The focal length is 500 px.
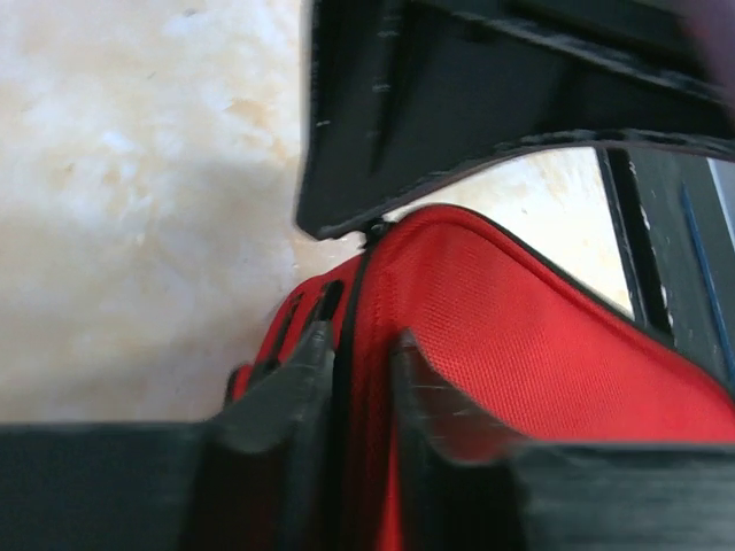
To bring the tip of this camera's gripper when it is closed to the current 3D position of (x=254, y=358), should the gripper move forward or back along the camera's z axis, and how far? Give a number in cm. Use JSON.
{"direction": "forward", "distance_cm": 7.3}

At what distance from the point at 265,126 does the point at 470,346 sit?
16.2 centimetres

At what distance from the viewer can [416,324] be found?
0.481ft

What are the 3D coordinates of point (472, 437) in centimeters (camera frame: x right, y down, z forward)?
(1.5, 2.3, 7.0)

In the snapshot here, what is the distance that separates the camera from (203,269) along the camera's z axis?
0.221 m

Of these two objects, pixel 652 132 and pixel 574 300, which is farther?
pixel 574 300

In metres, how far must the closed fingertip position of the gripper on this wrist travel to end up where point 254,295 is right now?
0.096

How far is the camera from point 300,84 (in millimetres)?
270

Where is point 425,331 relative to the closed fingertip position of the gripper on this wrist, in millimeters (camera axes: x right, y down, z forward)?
(20, -3, -1)

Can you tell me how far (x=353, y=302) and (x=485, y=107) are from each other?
60 millimetres

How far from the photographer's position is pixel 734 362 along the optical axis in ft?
1.333

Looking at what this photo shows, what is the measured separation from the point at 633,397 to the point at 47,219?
0.244 m

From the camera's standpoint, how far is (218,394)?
0.212 metres

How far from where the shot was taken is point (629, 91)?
0.095 m

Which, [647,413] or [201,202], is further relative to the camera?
[201,202]

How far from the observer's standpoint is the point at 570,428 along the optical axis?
0.567ft

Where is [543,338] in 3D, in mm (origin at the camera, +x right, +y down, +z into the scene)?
(62, 22, 176)

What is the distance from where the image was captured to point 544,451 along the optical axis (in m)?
0.038

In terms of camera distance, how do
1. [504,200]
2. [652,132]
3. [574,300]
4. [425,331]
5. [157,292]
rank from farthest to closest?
[504,200] → [157,292] → [574,300] → [425,331] → [652,132]

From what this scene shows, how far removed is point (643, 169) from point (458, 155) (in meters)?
0.364

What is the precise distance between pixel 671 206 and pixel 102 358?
43.8cm

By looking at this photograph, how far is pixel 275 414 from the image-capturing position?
0.081m

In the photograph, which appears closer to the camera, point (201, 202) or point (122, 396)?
point (122, 396)

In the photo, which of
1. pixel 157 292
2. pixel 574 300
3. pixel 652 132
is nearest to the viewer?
pixel 652 132

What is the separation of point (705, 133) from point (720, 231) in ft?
1.438

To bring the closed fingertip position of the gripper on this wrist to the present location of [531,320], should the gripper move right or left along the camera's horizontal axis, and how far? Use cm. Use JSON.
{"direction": "right", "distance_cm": 6.0}

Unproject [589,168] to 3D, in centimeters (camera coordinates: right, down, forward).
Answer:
(17.1, -8.3, 38.4)
